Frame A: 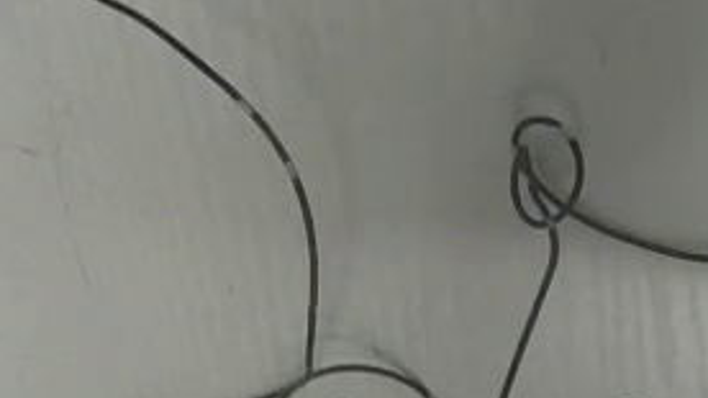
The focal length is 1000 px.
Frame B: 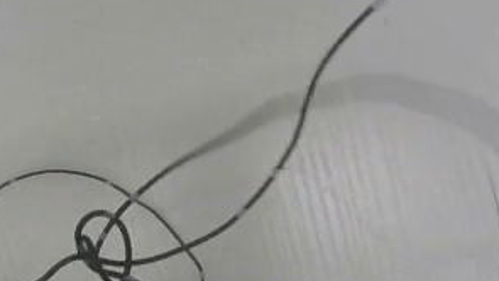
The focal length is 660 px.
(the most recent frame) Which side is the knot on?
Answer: Left
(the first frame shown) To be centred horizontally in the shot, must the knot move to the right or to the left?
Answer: Left
